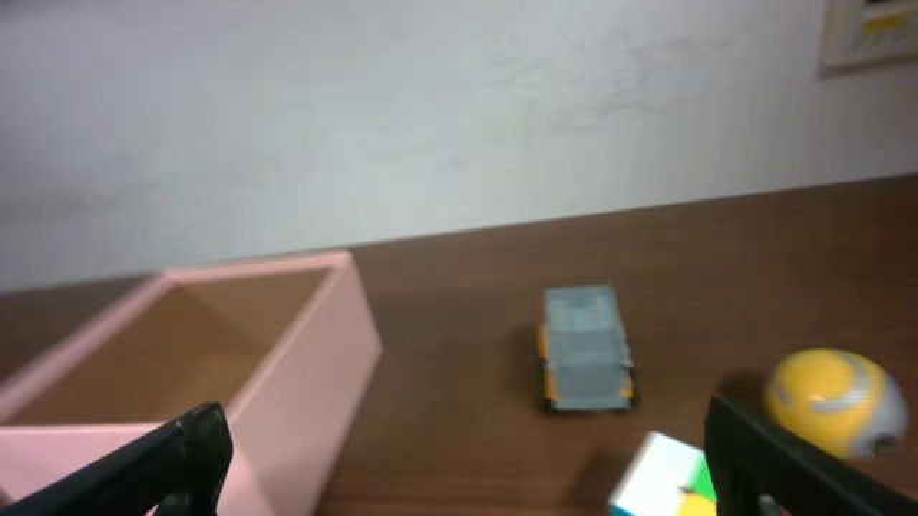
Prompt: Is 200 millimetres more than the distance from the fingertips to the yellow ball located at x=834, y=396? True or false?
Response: False

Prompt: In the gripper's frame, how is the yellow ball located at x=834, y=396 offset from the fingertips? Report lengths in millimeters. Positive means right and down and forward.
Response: [199, 97, 120]

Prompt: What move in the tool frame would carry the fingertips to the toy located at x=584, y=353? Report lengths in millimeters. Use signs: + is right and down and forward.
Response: [79, 104, 166]

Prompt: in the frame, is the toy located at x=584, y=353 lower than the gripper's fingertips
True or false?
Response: False

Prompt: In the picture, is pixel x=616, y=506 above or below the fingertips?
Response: Below

